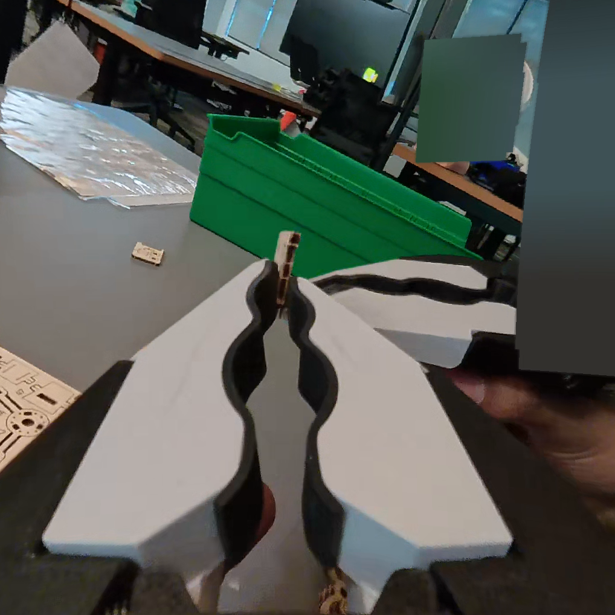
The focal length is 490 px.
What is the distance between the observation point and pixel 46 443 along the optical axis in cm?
7.7

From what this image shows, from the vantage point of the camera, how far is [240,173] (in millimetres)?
455

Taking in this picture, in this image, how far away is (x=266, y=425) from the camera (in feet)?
0.89

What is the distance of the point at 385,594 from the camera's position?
5.9cm

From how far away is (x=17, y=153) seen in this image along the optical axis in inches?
17.41

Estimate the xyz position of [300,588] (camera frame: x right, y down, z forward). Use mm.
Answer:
(-4, 115, 195)

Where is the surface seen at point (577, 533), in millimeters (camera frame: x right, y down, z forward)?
(37, 31, 67)

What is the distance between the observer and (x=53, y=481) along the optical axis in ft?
0.23

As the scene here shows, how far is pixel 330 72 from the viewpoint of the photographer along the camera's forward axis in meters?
3.65

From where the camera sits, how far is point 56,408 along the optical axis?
215 millimetres

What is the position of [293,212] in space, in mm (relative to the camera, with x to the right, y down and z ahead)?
(-14, -87, 455)

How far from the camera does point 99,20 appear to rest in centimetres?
215.4

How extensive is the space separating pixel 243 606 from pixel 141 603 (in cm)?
14.4
